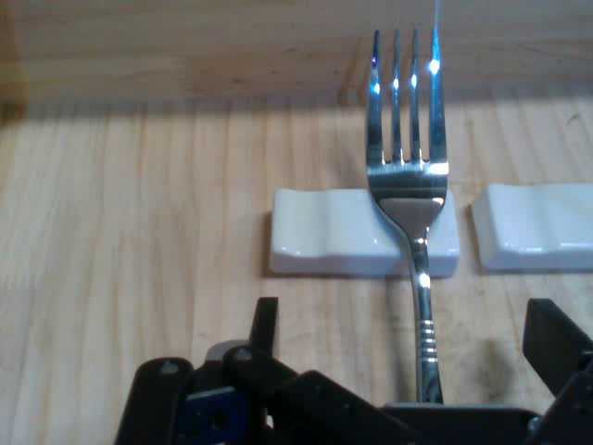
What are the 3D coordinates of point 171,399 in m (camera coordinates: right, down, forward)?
(-0.024, 0.034, 0.110)

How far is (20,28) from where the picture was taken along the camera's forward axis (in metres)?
0.231

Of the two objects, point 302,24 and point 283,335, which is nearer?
point 283,335

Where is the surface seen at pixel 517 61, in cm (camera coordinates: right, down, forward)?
(10.1, -7.4, 26.0)

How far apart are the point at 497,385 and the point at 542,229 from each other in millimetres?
62

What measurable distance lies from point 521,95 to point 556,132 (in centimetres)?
2.5

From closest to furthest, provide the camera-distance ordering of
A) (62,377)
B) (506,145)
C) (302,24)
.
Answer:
(62,377) → (302,24) → (506,145)

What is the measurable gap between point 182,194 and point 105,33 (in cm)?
7.4

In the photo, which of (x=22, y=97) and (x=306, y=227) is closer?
(x=306, y=227)

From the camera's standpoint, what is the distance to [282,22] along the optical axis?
0.235 m

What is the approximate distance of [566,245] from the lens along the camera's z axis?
21.6 cm

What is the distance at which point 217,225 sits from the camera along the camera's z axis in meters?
0.238

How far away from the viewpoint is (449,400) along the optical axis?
0.664ft

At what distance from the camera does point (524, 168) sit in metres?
0.252

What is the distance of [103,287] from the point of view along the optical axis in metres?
0.225

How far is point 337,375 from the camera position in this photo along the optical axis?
0.680ft

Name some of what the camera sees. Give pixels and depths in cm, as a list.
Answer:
- fork [412, 196]: 21.8 cm

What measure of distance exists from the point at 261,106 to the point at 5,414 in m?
0.167
